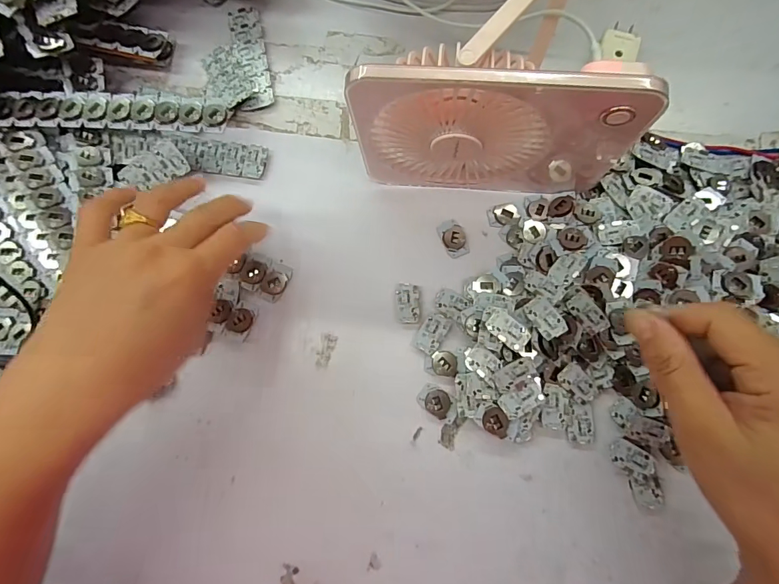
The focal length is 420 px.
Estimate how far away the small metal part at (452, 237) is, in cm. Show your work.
Opposite edges: (447, 221), (460, 256)
Real size ≈ 3.0 cm
Apparent size = sqrt((460 - 447)^2 + (256 - 221)^2) = 37 px
Distance from the camera = focal length * real size / apparent size = 420 * 3.0 / 37 = 34.1 cm
